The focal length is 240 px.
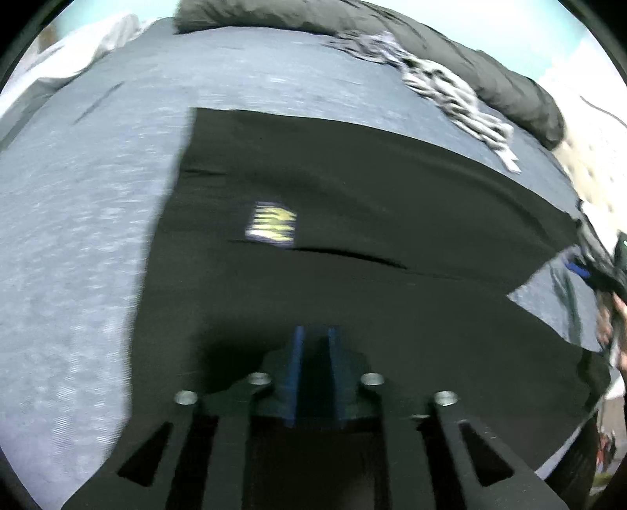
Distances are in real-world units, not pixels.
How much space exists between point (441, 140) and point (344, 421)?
43.3 cm

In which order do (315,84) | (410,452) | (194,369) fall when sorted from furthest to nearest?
(315,84)
(194,369)
(410,452)

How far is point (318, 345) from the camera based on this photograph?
0.140 metres

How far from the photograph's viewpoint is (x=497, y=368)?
160 millimetres

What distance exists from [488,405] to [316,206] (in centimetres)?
22.9

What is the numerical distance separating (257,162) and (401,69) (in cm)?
65.0

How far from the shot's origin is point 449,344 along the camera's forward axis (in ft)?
0.522

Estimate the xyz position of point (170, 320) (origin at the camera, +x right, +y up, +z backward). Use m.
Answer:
(-0.091, -0.033, -0.131)

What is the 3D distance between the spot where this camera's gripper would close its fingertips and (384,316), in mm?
55

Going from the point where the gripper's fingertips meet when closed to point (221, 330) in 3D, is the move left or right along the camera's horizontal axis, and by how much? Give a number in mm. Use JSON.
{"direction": "left", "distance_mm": 56}

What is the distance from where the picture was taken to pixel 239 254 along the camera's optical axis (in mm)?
156

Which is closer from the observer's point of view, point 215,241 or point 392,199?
point 215,241

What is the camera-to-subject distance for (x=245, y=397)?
0.071 m

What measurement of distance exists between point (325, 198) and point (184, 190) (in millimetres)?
116

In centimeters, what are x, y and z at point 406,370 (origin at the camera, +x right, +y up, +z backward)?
(6.2, -6.9, -14.3)

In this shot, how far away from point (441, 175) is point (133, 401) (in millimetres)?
362

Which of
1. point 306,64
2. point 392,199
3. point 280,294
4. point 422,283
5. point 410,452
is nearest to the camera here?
point 410,452

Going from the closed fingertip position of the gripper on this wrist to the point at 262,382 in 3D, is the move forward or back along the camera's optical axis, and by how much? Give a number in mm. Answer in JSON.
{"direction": "back", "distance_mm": 52}

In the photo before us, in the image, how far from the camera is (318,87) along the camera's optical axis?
1.022ft

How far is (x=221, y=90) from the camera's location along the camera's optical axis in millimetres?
260

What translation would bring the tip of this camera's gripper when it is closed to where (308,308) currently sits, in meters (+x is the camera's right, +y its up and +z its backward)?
(-0.004, 0.009, -0.018)

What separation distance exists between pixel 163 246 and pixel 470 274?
0.891 ft

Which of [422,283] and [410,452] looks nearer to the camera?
[410,452]

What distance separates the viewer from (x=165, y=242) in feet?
0.496

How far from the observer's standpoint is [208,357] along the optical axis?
0.124m

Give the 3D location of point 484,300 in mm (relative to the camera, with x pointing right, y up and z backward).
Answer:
(164, -31, -190)

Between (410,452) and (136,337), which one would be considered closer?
(410,452)
